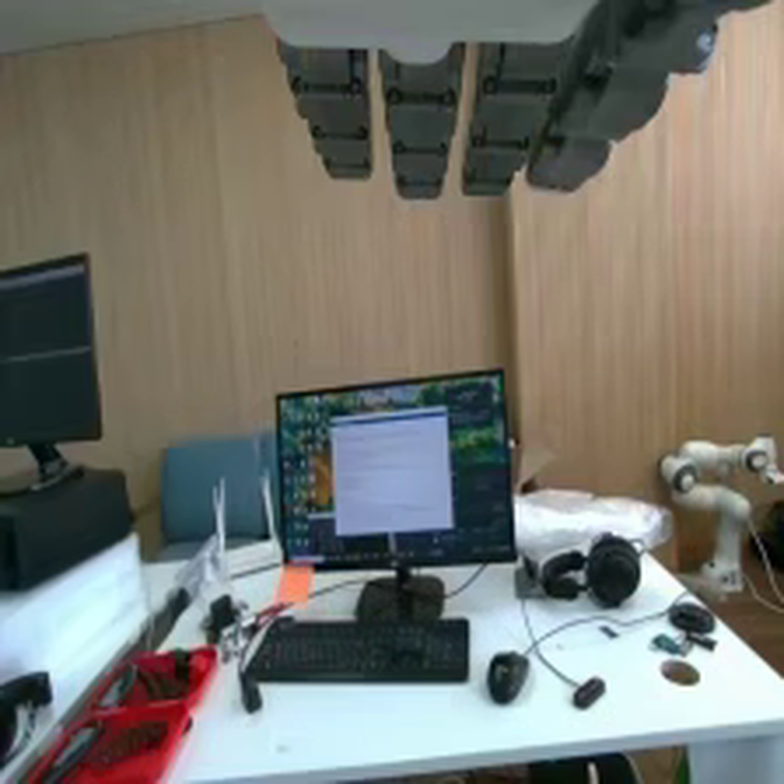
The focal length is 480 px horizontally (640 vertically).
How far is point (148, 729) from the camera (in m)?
0.822
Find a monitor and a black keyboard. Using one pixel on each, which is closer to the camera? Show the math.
Monitor: pixel (397, 474), depth ~ 110.2 cm
Black keyboard: pixel (292, 652), depth ~ 98.4 cm
Depths: 98.4 < 110.2
Closer to the camera: black keyboard
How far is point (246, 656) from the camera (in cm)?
101.5
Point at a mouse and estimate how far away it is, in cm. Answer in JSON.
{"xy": [509, 673], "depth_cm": 82.8}
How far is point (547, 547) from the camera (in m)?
1.136
